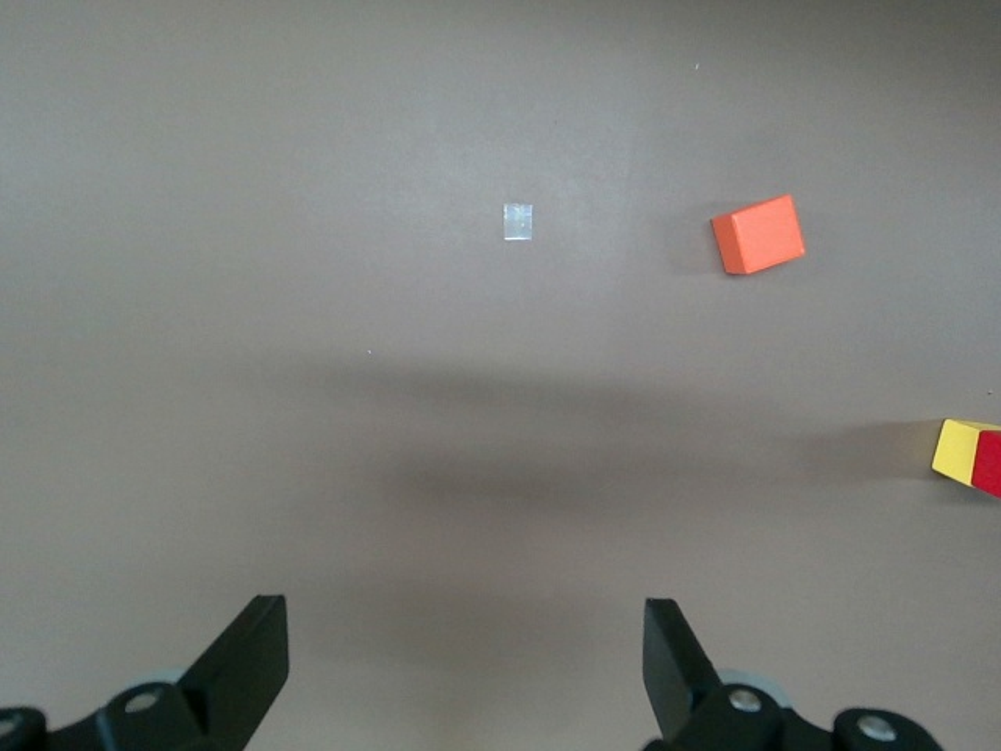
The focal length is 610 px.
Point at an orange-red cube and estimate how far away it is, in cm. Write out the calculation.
Location: (759, 235)
Edge pixels: (749, 205), (768, 266)
Size in the image = sqrt((768 - 749)^2 + (266 - 205)^2) = 64 px
Physical size: about 5.1 cm
Depth = focal length * physical size / size in the image = 610 * 5.1 / 64 = 48.6 cm
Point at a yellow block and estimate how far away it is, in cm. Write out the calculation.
Location: (957, 438)
Edge pixels: (948, 476), (973, 422)
Size in the image = sqrt((973 - 948)^2 + (476 - 422)^2) = 60 px
Physical size: about 5.3 cm
Depth = focal length * physical size / size in the image = 610 * 5.3 / 60 = 53.9 cm
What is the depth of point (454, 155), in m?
0.512
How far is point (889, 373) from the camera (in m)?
0.547
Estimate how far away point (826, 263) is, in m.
0.529
